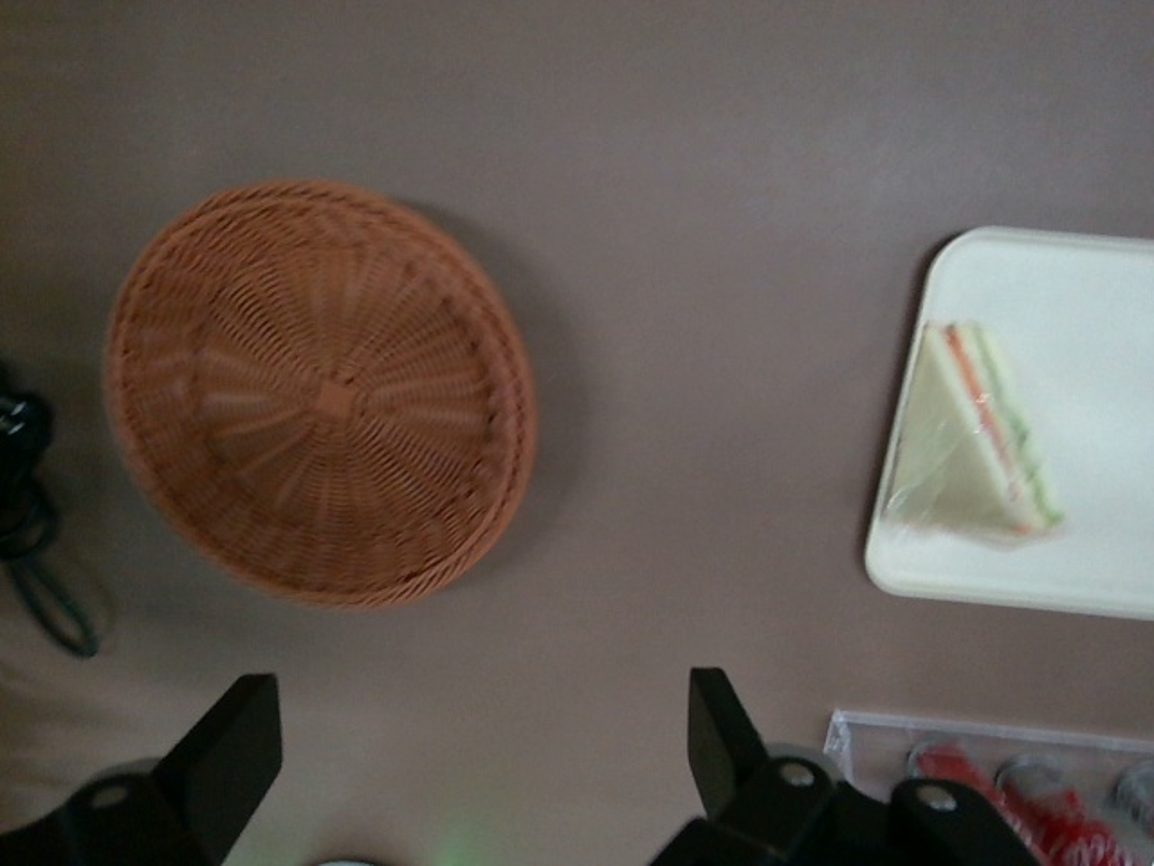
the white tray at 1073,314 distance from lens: 46.6 centimetres
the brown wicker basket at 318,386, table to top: 5.4 centimetres
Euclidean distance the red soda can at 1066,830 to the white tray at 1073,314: 37.4 centimetres
